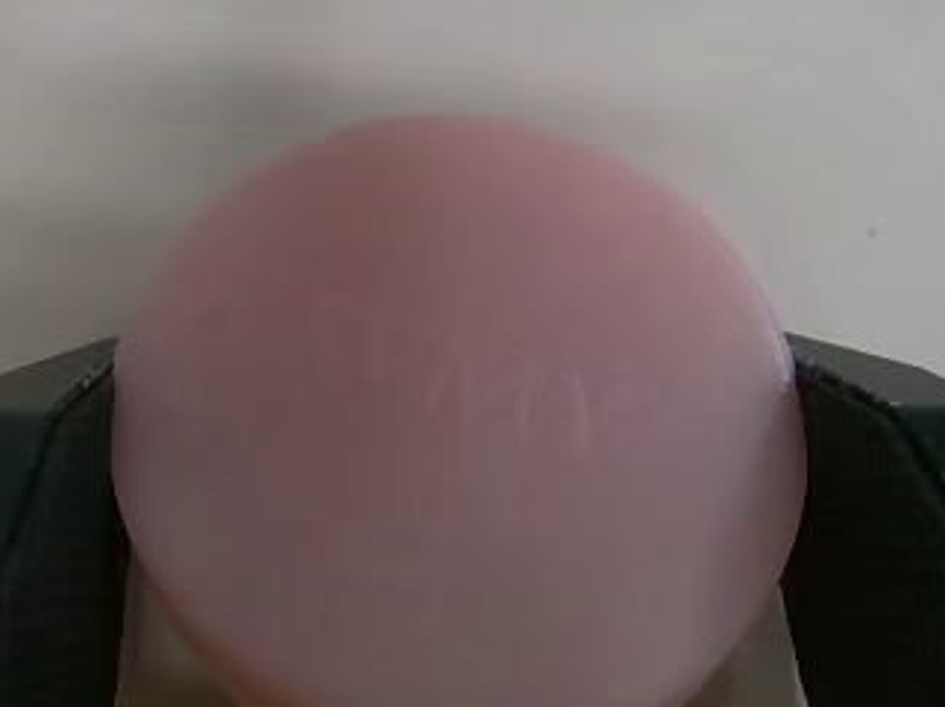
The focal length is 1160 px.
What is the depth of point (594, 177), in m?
0.088
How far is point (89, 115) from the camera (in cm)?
12.2
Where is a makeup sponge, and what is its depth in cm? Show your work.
Pixel: (456, 450)
Edge pixels: (159, 598), (760, 297)
Size in pixels = √((760 - 159)² + (598 - 297)²) = 672 px
Physical size ≈ 4.8 cm
Depth = focal length × physical size / size in pixels = 1160 × 4.8 / 672 = 8.3 cm
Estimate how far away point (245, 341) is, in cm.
8.2
